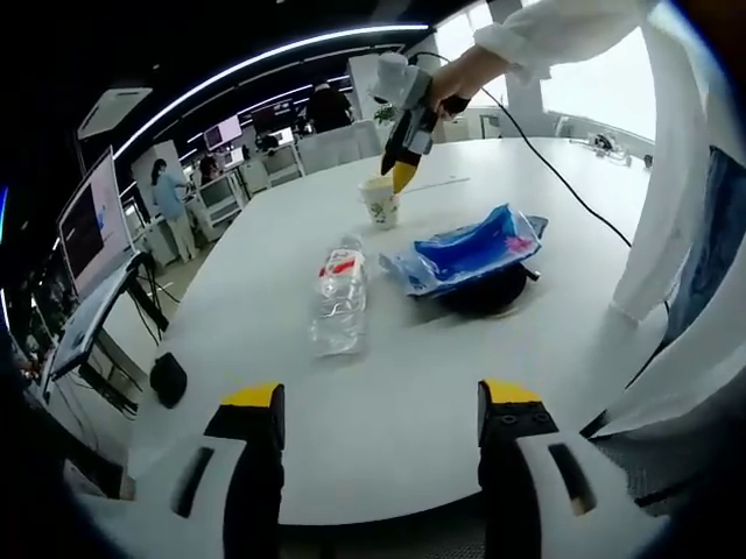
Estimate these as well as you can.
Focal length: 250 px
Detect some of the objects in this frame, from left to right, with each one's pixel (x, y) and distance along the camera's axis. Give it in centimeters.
computer monitor: [230, 128]; 249.2 cm
computer monitor: [234, 156]; 281.1 cm
computer monitor: [282, 114]; 266.5 cm
white office chair: [282, 167]; 244.3 cm
computer monitor: [284, 136]; 287.4 cm
white office chair: [332, 148]; 117.5 cm
clear plastic bottle: [339, 305]; 24.5 cm
white office chair: [370, 144]; 120.5 cm
white paper cup: [378, 195]; 38.9 cm
blue plastic package: [438, 264]; 25.6 cm
black round object: [491, 295]; 24.0 cm

